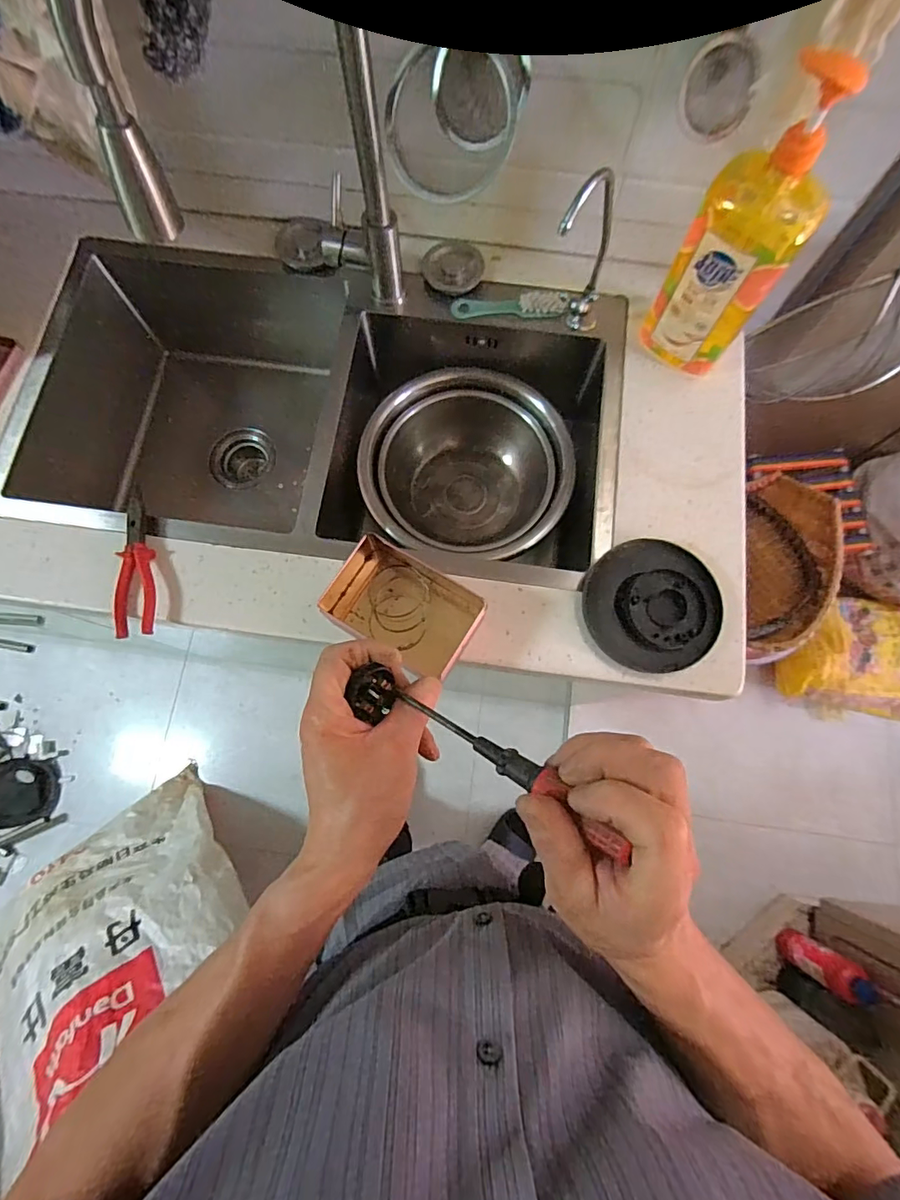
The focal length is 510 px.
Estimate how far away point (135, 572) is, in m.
0.590
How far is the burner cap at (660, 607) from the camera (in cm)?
58.6
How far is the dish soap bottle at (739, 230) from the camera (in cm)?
56.2
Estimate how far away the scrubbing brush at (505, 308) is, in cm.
69.2
